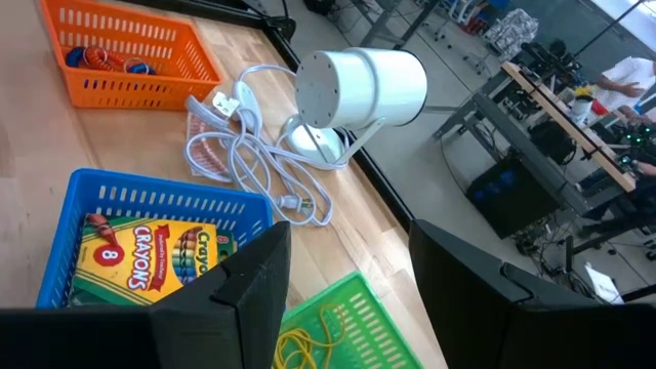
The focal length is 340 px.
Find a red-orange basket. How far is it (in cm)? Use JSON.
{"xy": [129, 56], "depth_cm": 40.1}
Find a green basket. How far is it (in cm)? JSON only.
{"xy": [334, 318], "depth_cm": 33.6}
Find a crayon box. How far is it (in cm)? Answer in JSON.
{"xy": [138, 251], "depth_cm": 24.6}
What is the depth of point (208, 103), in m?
0.432
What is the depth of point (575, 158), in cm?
248.0
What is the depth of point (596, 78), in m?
2.877
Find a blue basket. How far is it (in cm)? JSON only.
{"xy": [154, 221], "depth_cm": 26.7}
